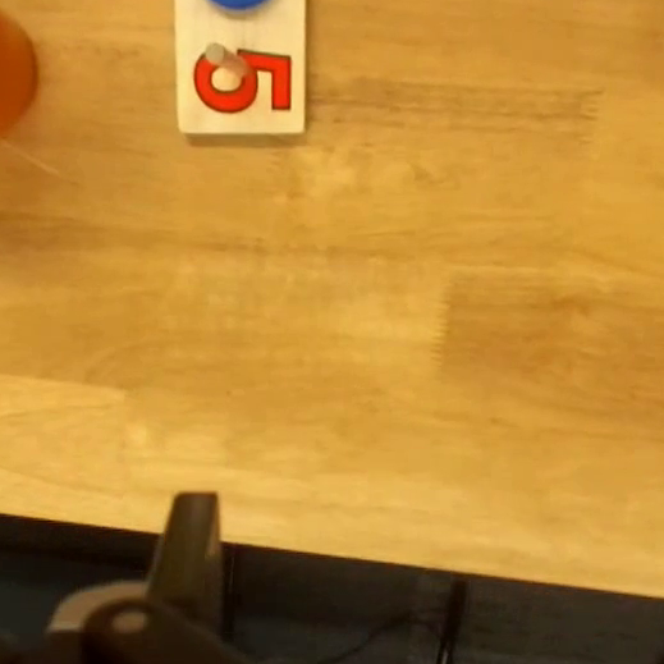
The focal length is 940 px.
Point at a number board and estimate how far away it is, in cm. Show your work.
Pixel: (230, 102)
Endpoints: (175, 46), (305, 46)
Span in pixels = 305 − 175 = 130 px
Physical span ≈ 5.5 cm
Distance = focal length × physical span / span in pixels = 940 × 5.5 / 130 = 39.8 cm
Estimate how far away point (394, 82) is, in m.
0.399
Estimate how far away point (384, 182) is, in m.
0.410
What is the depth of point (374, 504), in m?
0.451
